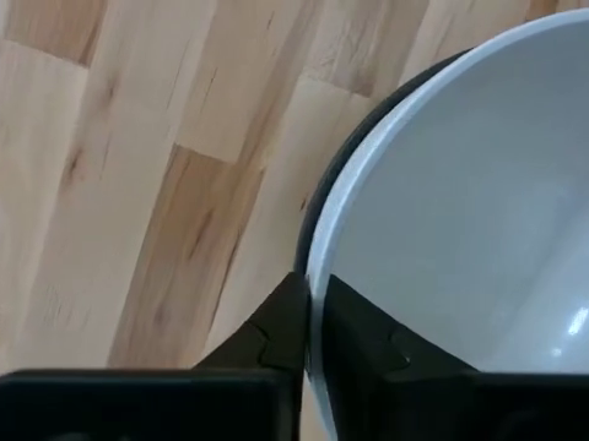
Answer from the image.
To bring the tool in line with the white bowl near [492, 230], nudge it right.
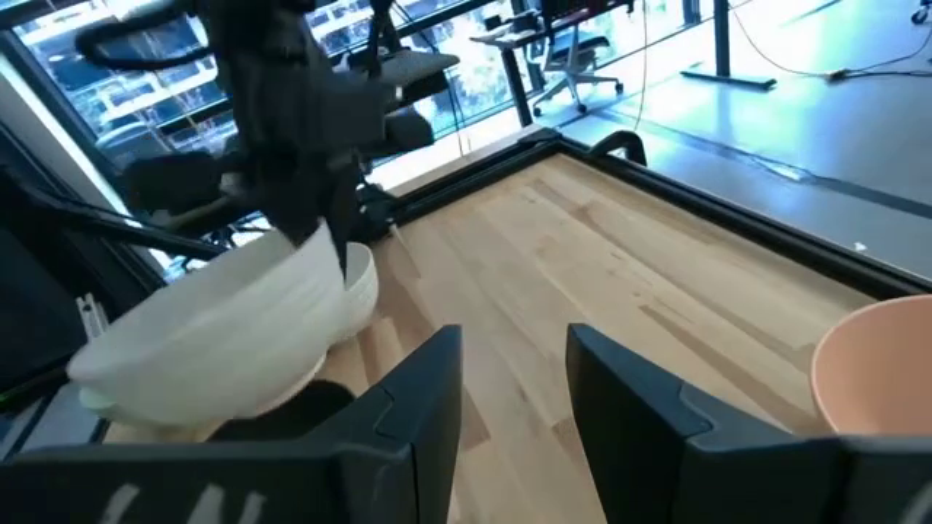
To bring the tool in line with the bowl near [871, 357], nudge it right.
